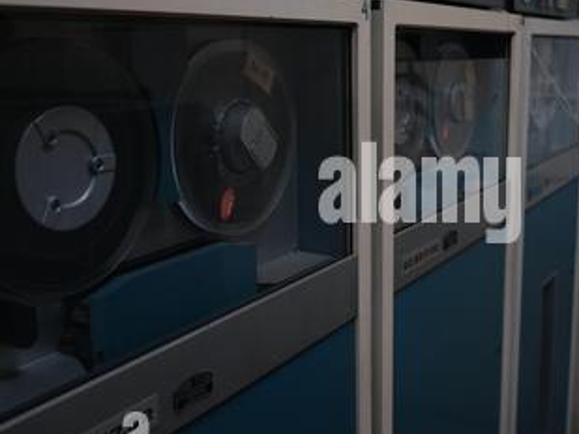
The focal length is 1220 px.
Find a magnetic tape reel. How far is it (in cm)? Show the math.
Position in the image: (233, 139)
Edges: (229, 236), (235, 40)
Size in the image = sqrt((235 - 229)^2 + (236 - 40)^2) = 196 px
Actual size ≈ 26.7 cm
Distance = focal length * actual size / size in the image = 1220 * 26.7 / 196 = 166.2 cm
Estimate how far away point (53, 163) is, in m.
1.466
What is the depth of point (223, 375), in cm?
158.9
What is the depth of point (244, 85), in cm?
167.1
